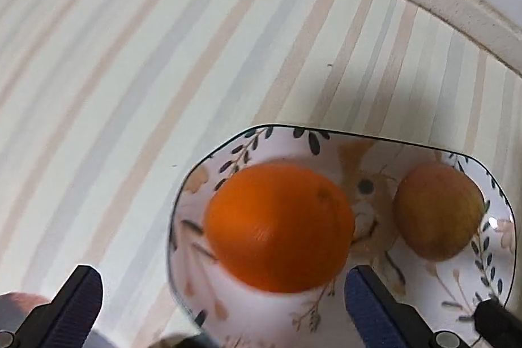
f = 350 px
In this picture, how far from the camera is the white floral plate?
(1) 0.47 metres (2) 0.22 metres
(2) 0.22 metres
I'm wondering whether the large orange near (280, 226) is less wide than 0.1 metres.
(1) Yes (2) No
(1) Yes
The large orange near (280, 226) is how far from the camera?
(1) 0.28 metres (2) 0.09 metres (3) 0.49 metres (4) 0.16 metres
(4) 0.16 metres
